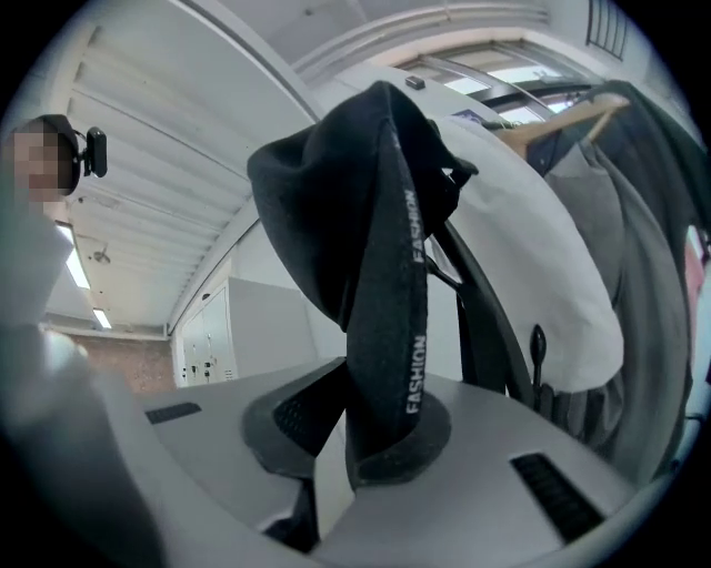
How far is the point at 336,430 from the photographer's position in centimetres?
66.9

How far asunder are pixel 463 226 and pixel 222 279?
7.909ft

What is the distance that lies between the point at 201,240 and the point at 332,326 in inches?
74.70

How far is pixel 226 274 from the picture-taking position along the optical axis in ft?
5.69

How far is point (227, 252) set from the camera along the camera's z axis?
5.082 ft

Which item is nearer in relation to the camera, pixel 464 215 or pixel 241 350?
pixel 241 350

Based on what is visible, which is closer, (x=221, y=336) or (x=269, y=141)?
(x=221, y=336)

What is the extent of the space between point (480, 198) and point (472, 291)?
73.8 cm

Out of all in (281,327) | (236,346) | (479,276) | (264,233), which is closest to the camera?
(479,276)

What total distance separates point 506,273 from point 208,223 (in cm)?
232.5

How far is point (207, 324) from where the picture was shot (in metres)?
0.62

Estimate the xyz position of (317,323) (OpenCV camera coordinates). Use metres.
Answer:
(-0.196, 0.230, 0.870)

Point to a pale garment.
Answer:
[44, 367]

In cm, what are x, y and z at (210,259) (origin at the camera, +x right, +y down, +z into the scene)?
(-170.7, -25.6, 163.6)

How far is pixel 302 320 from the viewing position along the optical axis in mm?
855

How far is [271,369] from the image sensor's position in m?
0.57

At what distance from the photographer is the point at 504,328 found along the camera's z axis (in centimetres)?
11.3

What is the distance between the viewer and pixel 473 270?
0.14 m
